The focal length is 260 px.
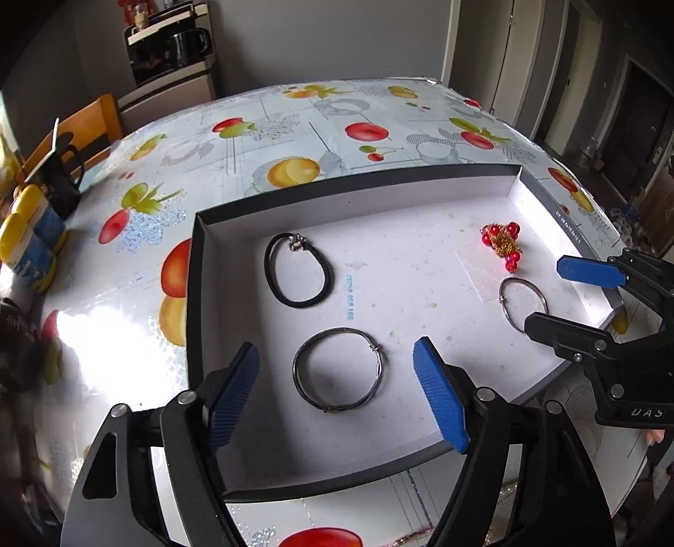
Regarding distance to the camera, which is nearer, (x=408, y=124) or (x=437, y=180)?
(x=437, y=180)

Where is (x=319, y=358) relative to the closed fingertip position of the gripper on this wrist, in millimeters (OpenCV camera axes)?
(-9, 10, 10)

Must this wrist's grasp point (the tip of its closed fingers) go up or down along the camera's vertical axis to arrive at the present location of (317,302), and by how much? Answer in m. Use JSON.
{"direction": "up", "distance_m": 0.020}

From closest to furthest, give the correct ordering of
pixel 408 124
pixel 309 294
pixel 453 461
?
pixel 453 461
pixel 309 294
pixel 408 124

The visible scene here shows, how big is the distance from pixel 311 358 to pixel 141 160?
15.98 inches

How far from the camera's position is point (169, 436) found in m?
0.052

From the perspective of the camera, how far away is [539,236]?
19.3 centimetres

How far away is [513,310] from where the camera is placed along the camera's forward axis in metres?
0.152

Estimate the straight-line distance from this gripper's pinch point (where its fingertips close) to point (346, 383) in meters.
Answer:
0.023

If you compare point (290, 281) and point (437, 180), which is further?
point (437, 180)

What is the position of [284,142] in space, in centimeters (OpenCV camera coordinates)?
(-6.4, -16.3, 27.7)

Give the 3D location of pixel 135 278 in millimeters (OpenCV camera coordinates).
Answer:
(-174, 0, 174)

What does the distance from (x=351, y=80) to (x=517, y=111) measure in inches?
79.84

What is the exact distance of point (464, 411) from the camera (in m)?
0.065

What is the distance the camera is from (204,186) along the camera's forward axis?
23.6cm

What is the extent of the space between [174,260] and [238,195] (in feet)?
0.279

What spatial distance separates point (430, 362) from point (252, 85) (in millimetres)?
1391

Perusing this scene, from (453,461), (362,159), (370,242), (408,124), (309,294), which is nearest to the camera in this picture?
(453,461)

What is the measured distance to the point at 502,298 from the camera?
0.509 feet

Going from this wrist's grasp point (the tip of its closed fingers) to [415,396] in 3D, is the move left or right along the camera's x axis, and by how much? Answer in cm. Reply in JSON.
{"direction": "right", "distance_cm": 4.3}

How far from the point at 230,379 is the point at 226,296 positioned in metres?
0.088

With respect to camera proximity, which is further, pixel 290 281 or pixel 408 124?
pixel 408 124

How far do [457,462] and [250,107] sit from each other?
1.713 feet

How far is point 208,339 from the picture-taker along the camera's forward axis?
0.418ft

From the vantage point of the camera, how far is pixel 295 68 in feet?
3.149

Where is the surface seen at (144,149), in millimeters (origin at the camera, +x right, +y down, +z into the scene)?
(-337, -226, 318)

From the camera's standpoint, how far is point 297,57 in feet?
2.985
